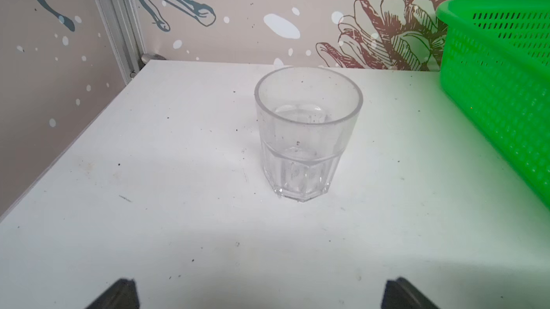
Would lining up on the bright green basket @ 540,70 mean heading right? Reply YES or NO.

YES

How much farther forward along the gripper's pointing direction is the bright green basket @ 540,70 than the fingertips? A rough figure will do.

~14 centimetres

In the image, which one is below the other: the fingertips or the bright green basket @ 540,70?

the fingertips

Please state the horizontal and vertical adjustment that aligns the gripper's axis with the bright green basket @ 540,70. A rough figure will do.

22 centimetres right / 4 centimetres up

